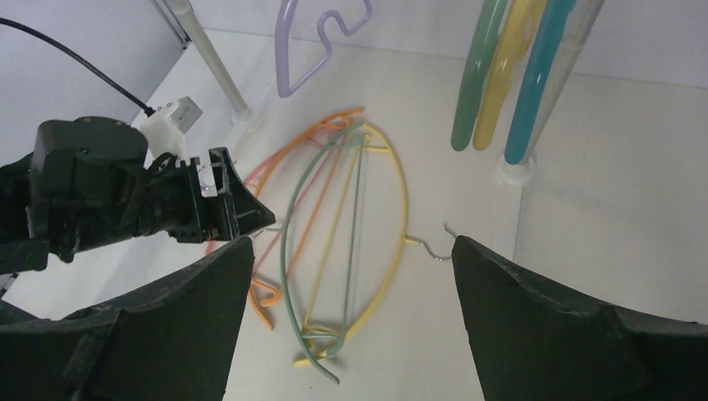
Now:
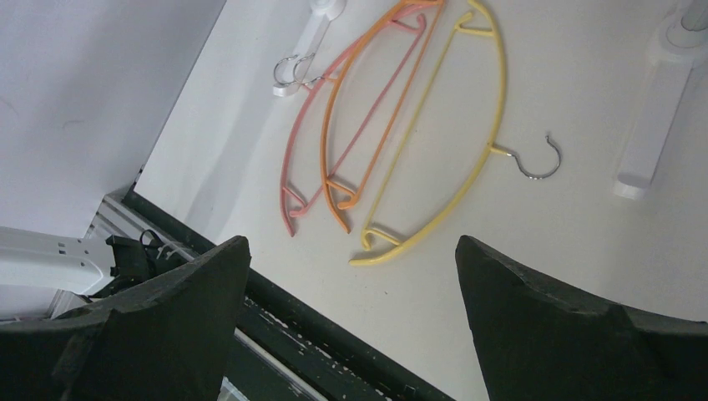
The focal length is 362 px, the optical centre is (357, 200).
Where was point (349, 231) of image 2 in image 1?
[273, 328]
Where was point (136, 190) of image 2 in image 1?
[9, 301]
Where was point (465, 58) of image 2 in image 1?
[369, 170]
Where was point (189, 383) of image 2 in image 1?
on the gripper
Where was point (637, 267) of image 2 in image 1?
hidden
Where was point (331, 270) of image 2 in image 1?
[257, 368]
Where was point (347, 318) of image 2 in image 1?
out of view
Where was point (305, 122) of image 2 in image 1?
hidden
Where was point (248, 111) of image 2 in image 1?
hidden
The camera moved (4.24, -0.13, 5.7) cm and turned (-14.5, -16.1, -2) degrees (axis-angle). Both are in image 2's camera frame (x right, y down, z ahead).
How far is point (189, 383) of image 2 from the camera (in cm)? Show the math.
Match in image 1: it moves with the camera, so can't triangulate
Estimated depth ~ 9.4 cm
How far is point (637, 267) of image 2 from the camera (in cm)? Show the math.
Match in image 1: hidden, so can't triangulate
Estimated depth ~ 36.3 cm
